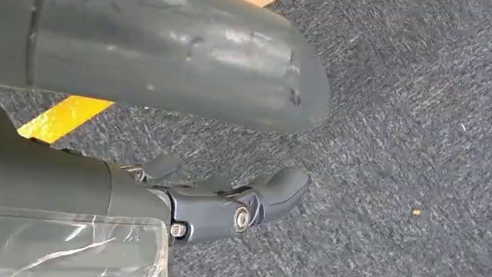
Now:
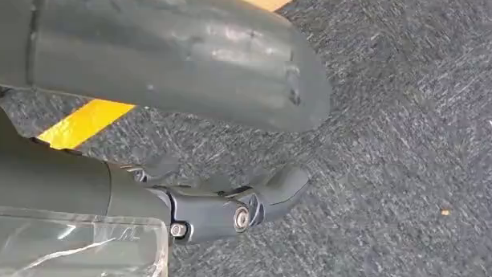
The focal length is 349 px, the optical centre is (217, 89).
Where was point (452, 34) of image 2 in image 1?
[428, 39]
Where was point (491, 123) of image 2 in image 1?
[463, 126]
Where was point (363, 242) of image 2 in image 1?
[336, 239]
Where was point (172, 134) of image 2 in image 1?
[152, 130]
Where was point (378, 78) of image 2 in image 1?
[356, 80]
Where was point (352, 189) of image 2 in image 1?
[328, 188]
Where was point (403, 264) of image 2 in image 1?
[374, 261]
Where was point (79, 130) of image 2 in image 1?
[58, 125]
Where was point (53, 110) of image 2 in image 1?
[32, 104]
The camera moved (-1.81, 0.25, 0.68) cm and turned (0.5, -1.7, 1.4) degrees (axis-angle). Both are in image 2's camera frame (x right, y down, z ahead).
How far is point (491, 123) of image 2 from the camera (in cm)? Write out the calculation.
Same point in image 1: (463, 126)
Lens distortion: small
Corrected for the turn = (463, 126) rotated by (-0.5, 1.7, -1.4) degrees = (480, 124)
Disparity in x = 480 - 491 = -11 px
Pixels from centre = 480 - 217 = 263 px
Depth = (focal length · move right - pixels from centre · move ahead) / disparity = (349 · (-1.81) - 263 · 0.68) / (-11) = (-631.69 - 178.84) / (-11) = -810.53 / (-11) = 73.7 cm
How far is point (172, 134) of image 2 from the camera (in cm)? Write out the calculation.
Same point in image 1: (152, 130)
Lens distortion: small
Corrected for the turn = (152, 130) rotated by (-0.5, 1.7, -1.4) degrees = (164, 134)
Disparity in x = 164 - 172 = -8 px, too small to triangulate
Depth ≈ 67.6 cm
